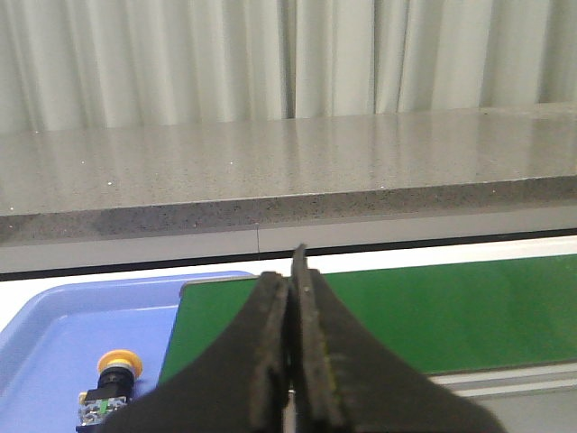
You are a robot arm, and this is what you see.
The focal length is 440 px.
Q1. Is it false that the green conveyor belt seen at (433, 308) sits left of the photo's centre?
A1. yes

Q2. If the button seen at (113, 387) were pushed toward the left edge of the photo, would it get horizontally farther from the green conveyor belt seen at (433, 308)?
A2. yes

